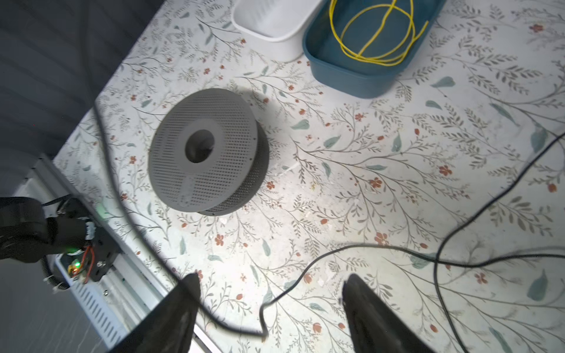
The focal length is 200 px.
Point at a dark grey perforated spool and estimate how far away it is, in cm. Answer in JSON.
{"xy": [209, 163], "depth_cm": 30.4}
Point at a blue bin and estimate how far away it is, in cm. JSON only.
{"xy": [360, 78], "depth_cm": 27.9}
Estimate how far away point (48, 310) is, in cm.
39.0
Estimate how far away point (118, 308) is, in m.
0.352
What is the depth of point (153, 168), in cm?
33.1
